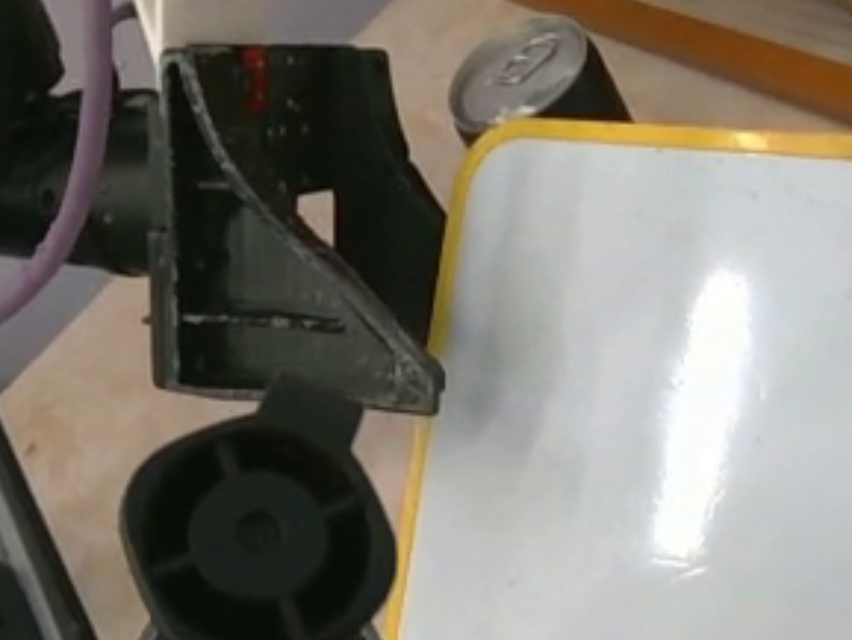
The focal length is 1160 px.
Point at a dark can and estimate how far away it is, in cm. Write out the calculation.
Position in the image: (535, 69)
Opposite edges: (453, 87), (604, 65)
Apparent size = sqrt((604 - 453)**2 + (87 - 65)**2) = 153 px
Actual size ~ 5.6 cm
Distance = focal length * actual size / apparent size = 1160 * 5.6 / 153 = 42.5 cm
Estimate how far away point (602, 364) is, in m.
0.29
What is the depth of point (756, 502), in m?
0.27
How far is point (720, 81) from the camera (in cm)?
55.7
